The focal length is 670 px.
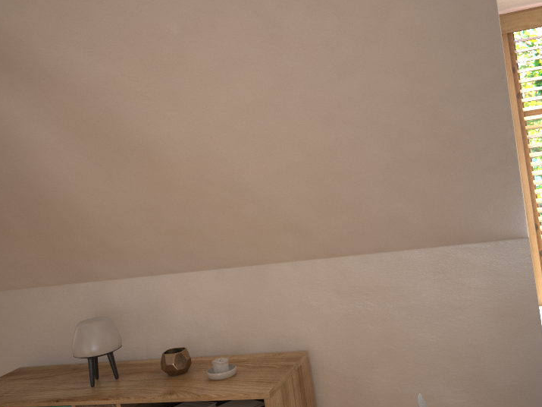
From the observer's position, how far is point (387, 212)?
116 inches

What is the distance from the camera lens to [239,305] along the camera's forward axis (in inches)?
139

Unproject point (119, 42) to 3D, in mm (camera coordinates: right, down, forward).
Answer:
(-513, -546, 2269)

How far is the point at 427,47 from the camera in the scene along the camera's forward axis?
2.14 metres

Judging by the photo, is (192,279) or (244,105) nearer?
(244,105)

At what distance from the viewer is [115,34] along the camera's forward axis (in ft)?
7.35

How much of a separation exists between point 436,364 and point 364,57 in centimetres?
166

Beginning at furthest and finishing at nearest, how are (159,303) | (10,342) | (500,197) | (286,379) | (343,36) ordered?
(10,342) > (159,303) > (286,379) > (500,197) > (343,36)

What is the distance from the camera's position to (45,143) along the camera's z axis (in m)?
2.78

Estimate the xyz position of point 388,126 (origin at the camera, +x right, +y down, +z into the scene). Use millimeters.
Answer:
(438, -287, 2480)

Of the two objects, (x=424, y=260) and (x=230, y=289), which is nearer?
(x=424, y=260)

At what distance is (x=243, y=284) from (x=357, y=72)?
156 centimetres

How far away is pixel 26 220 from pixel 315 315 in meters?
1.49

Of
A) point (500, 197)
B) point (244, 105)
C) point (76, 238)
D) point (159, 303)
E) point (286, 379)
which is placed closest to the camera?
point (244, 105)

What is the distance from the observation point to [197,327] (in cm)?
361

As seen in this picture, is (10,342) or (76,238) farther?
(10,342)

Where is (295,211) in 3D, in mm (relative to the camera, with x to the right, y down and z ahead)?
(109, 35, 3018)

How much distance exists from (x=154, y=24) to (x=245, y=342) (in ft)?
6.19

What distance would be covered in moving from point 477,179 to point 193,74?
3.97 ft

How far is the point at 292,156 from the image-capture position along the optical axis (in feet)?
8.83

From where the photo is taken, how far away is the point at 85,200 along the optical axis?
3.12m

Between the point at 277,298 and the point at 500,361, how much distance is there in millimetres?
1105

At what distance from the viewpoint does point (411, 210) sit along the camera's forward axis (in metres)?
2.92
